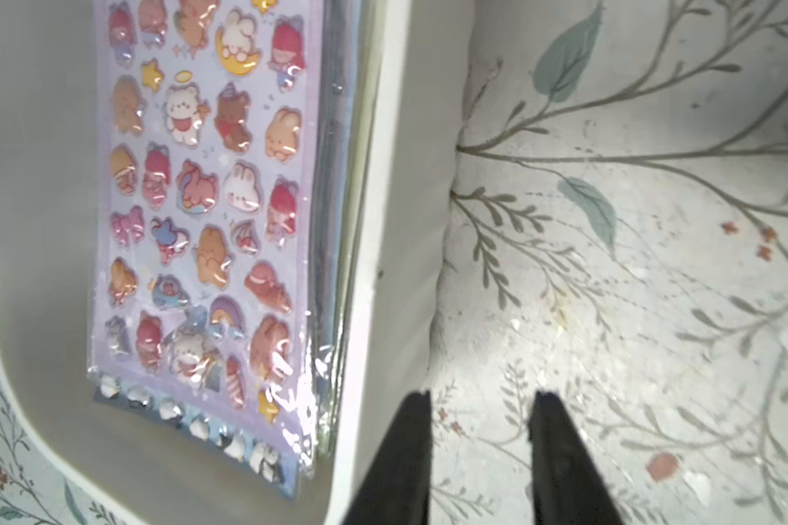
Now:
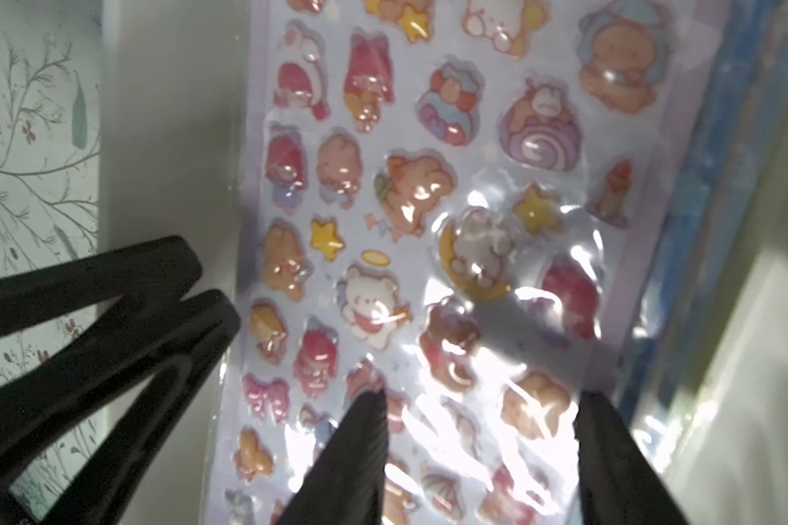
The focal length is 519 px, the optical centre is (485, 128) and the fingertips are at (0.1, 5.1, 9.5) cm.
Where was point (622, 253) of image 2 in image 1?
[309, 2]
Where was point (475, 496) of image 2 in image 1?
[263, 225]
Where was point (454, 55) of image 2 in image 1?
out of view
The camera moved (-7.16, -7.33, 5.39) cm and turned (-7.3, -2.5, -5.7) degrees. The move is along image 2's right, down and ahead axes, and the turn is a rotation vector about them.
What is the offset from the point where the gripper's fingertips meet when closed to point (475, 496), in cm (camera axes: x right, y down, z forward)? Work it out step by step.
Same point in image 1: (263, 225)
Lens distortion: small
Without the rotation = (263, 225) rotated by (7.3, 2.5, 5.7) degrees = (287, 136)
Disparity in y = 136 − 496 = -360 px
Pixels from centre = 136 − 128 = 8 px
Depth = (focal length × move down − pixels from centre × move ahead) ÷ disparity = (519 × (-7.33) − 8 × 5.39) ÷ (-360) = (-3804.27 − 43.12) ÷ (-360) = -3847.39 ÷ (-360) = 10.7 cm
Right of the camera ≈ -0.2 cm
Down from the camera ≈ 7.1 cm
Offset = (right, down, depth) − fingertips = (-0.2, 7.1, 10.7) − (0.1, 5.1, 9.5) = (-0.3, 2.0, 1.2) cm
Between the fingers? no
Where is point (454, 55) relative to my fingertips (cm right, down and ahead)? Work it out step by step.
Same point in image 1: out of view, so can't triangulate
Depth by eye ≈ 9.6 cm
Right of the camera = (x − centre x) × depth ÷ focal length = (454 − 485) × 9.6 ÷ 519 = -0.6 cm
Down from the camera = (y − centre y) × depth ÷ focal length = (55 − 128) × 9.6 ÷ 519 = -1.4 cm
Offset = (right, down, depth) − fingertips = (-0.6, -1.4, 9.6) − (0.1, 5.1, 9.5) = (-0.7, -6.5, 0.1) cm
Between the fingers? no
